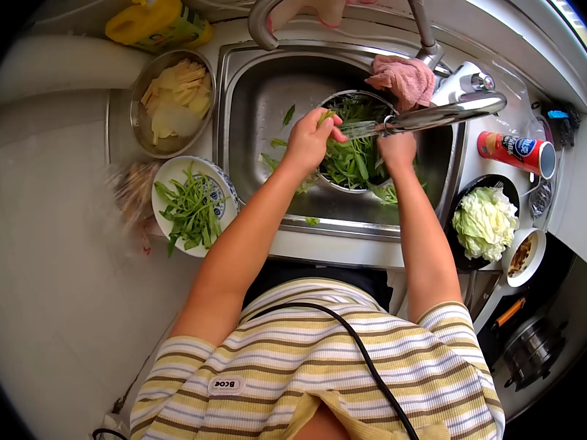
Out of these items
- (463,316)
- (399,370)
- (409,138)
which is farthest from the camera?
(409,138)

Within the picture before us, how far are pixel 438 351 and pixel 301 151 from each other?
0.308 metres

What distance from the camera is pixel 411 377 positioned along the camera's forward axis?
0.152 metres

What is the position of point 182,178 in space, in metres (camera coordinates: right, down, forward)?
(-0.269, -0.101, 0.494)

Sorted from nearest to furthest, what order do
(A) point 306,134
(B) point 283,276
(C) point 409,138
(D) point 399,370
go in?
(D) point 399,370 < (A) point 306,134 < (C) point 409,138 < (B) point 283,276

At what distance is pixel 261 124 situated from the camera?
0.595 meters

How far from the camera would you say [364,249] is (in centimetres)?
51.6

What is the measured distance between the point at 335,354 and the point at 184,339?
6.73 inches

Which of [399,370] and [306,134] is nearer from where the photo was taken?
[399,370]

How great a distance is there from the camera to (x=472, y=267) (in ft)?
1.536

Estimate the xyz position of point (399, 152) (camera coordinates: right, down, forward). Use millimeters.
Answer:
(201, -132, 384)

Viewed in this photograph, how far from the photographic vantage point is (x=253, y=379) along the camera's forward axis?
17.0 cm

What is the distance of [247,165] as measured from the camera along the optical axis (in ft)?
2.035

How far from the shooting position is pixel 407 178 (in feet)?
1.198

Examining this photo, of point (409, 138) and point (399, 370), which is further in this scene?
point (409, 138)

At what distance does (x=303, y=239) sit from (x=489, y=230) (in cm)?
43.6

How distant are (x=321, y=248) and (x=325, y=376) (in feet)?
1.185

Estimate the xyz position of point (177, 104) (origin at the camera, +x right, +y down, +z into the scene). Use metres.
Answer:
(-0.256, -0.254, 0.398)

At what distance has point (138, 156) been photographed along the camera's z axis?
1.506 ft

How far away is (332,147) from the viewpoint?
0.401 m

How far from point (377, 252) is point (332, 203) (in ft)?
0.602

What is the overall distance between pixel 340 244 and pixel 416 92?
0.372 metres
